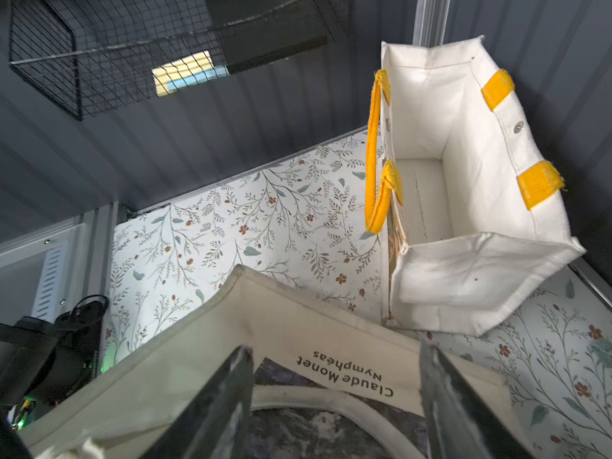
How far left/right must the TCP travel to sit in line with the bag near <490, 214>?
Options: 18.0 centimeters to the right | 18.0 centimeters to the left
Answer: 18.0 centimeters to the right
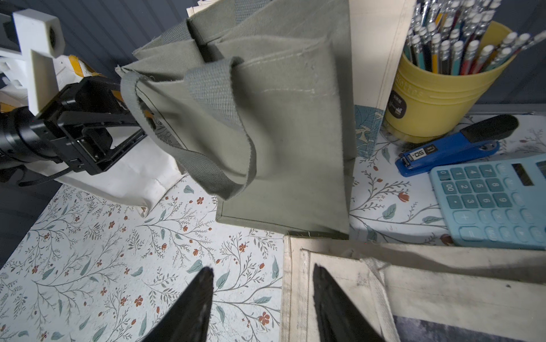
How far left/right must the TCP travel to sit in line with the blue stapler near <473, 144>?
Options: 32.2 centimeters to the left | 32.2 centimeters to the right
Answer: 32.2 centimeters to the right
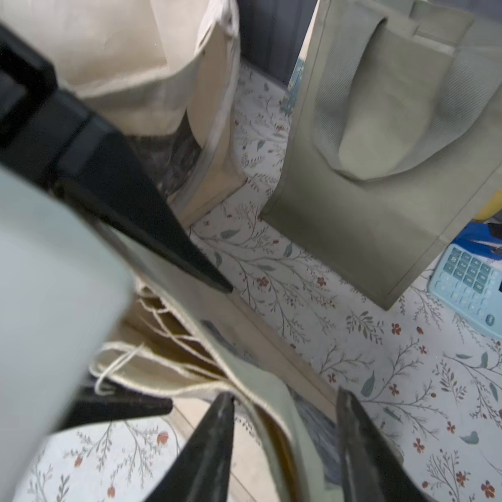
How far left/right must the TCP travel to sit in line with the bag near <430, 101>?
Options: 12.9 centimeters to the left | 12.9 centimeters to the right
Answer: 12.9 centimeters to the right
